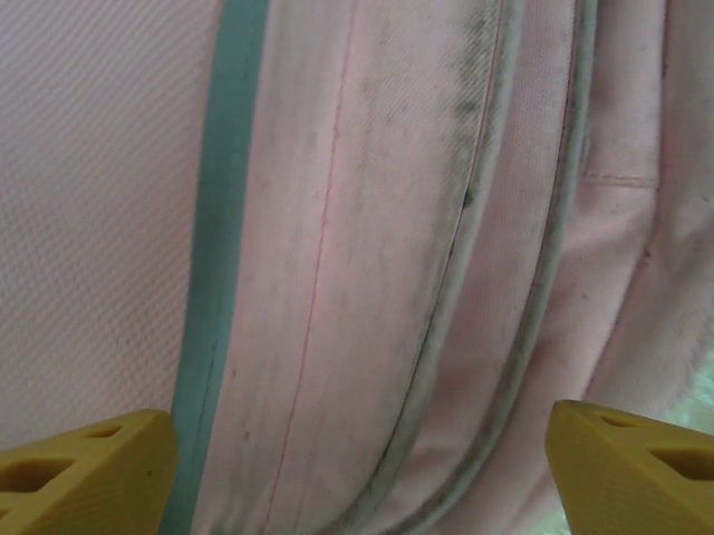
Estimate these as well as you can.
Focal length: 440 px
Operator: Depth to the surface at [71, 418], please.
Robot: 3.6 inches
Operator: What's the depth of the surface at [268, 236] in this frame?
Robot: 3.9 inches
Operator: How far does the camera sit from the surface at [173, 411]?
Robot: 3.8 inches
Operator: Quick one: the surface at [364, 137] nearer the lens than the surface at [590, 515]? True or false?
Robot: False
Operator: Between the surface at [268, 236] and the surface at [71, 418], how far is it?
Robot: 2.2 inches
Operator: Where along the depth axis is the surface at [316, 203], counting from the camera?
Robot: 4.0 inches
